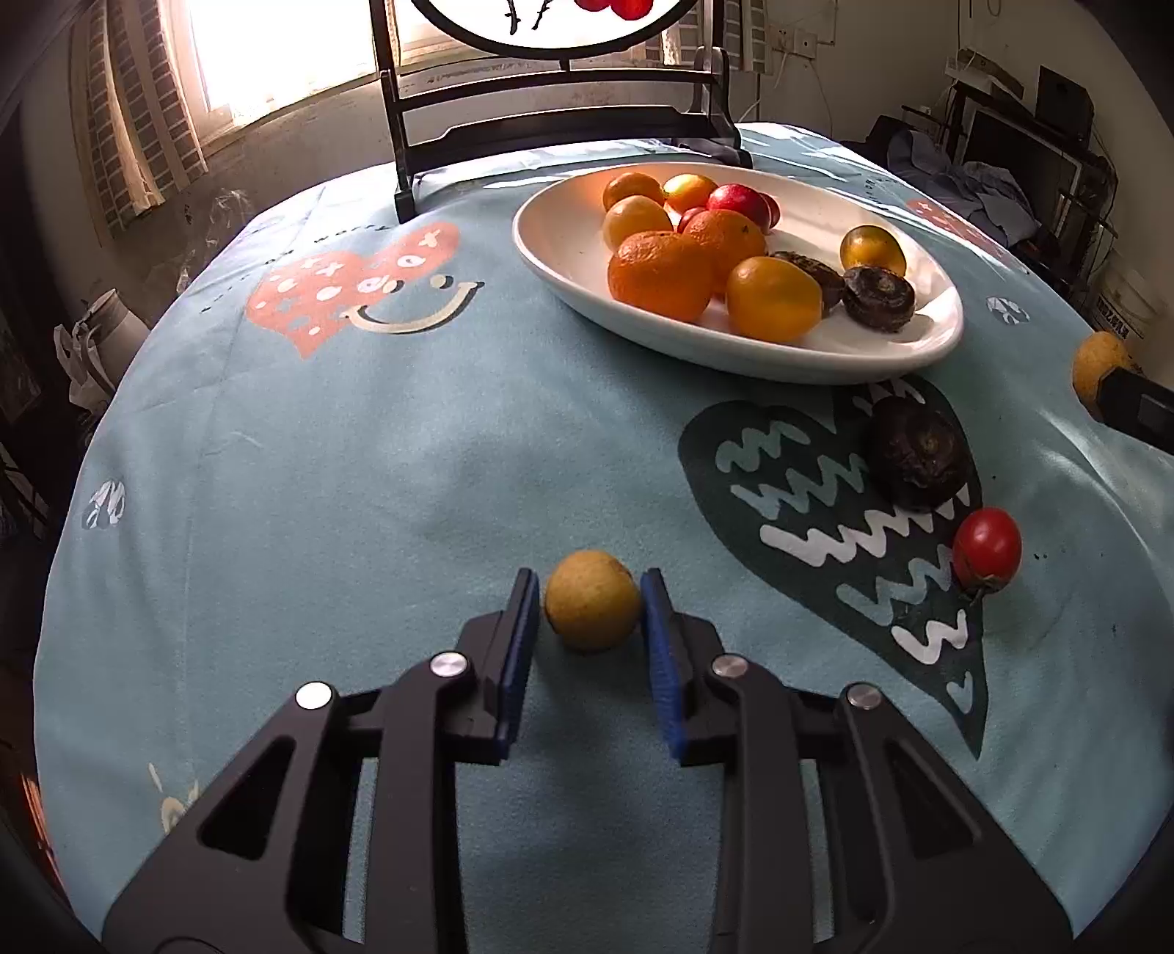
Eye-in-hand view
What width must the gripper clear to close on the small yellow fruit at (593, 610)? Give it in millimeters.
My estimate is 24 millimetres.
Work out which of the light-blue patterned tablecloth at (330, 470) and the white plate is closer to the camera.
The nearer one is the light-blue patterned tablecloth.
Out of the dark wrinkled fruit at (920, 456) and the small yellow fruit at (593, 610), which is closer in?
The small yellow fruit is nearer.
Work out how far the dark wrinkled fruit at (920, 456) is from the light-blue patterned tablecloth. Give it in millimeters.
221 millimetres or so.
